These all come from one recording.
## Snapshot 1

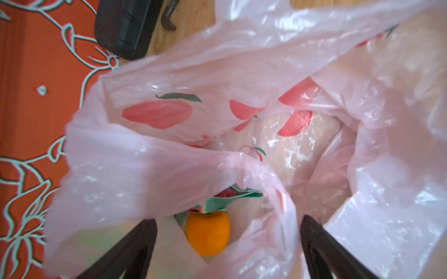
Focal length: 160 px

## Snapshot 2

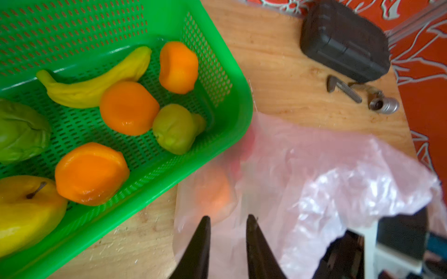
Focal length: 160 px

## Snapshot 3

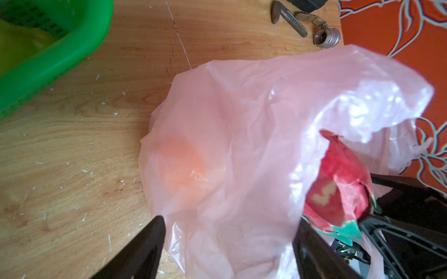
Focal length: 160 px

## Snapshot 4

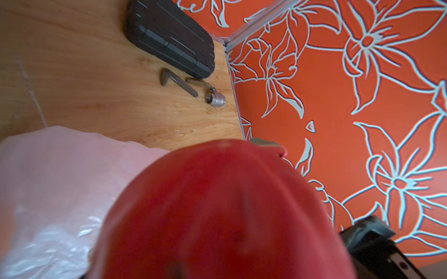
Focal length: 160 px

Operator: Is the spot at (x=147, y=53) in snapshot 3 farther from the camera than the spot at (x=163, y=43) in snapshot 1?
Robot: no
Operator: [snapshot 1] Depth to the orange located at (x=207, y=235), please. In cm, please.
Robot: 23.4
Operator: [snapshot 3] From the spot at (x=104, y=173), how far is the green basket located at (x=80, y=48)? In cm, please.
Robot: 14.3
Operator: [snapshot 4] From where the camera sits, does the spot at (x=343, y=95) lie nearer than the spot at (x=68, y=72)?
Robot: no
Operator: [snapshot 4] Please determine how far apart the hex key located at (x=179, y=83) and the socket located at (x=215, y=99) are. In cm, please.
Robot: 12.6
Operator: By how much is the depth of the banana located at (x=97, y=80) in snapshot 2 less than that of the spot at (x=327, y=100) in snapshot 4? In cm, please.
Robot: 31.6
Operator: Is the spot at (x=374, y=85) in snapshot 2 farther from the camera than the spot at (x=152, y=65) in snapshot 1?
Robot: yes
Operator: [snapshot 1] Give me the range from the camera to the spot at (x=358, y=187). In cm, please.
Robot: 13.7
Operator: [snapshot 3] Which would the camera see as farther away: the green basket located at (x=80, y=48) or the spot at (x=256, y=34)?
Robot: spot at (x=256, y=34)
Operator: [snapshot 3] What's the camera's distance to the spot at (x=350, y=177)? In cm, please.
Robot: 14.3
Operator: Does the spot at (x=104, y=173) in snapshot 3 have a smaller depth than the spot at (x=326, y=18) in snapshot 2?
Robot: yes
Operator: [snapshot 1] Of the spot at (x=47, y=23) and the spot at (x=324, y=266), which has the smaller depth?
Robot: spot at (x=324, y=266)
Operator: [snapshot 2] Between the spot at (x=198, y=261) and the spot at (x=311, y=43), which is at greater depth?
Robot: spot at (x=311, y=43)
